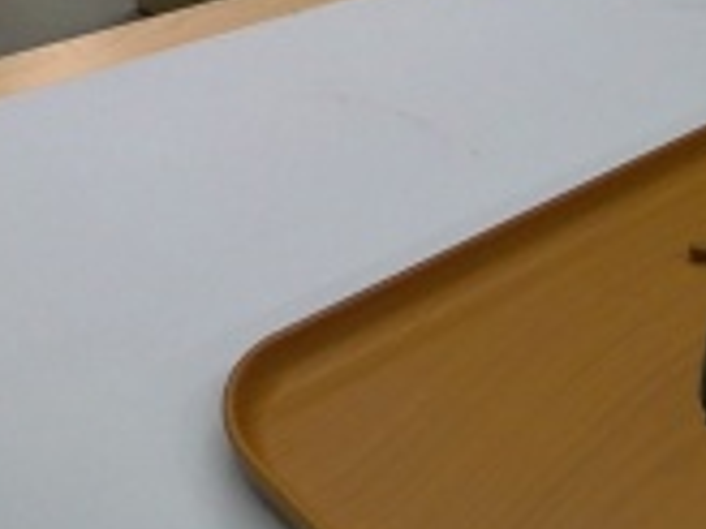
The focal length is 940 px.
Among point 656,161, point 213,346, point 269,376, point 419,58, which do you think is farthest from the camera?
point 419,58

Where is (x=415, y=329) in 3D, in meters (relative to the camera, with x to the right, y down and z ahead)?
(0.016, 0.018, 0.280)

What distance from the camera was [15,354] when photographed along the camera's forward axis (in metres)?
0.26

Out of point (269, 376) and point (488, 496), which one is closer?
point (488, 496)

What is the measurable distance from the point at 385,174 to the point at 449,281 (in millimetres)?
78

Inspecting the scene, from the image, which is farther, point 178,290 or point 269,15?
point 269,15

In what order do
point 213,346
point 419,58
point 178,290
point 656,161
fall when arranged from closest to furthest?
point 213,346
point 178,290
point 656,161
point 419,58

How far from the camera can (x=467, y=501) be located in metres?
0.23

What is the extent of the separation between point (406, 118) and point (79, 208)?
14.5 centimetres

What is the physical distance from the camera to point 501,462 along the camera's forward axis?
241mm

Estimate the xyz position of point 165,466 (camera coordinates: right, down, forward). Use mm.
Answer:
(-47, 51, 234)

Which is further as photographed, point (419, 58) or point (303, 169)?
point (419, 58)

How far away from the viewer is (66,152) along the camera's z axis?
0.36 m

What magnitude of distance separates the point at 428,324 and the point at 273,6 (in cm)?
33.6

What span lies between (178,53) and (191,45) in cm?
1.4

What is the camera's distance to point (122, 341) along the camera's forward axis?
0.889 feet

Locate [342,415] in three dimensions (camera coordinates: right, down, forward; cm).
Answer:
(-0.4, 3.9, 25.0)

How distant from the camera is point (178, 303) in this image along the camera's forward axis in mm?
288

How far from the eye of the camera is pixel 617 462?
9.60 inches

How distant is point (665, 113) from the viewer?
411mm

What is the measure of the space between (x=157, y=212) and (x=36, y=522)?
0.14 metres

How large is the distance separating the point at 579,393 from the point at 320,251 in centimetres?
9.5

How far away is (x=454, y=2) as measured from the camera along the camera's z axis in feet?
1.71
